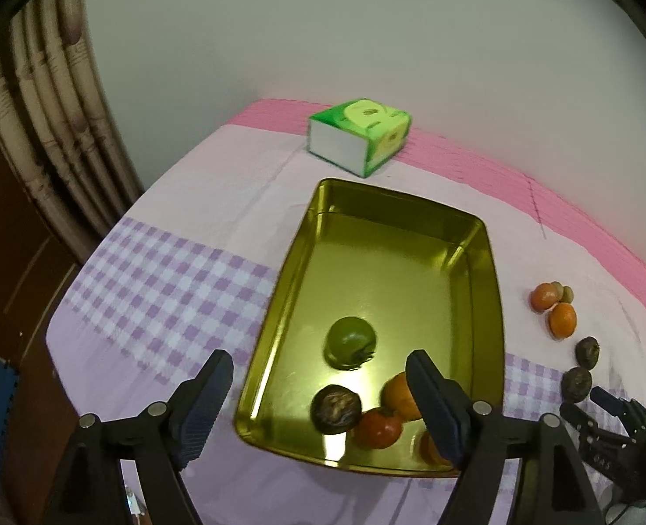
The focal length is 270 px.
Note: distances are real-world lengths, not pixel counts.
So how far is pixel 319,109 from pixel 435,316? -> 44.5 cm
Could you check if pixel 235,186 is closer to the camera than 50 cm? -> yes
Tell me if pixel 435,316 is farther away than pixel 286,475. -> yes
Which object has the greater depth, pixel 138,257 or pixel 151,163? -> pixel 151,163
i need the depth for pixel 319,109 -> 47.7 cm
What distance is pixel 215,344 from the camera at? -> 20.5 cm
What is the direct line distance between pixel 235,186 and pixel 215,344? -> 20.4 cm
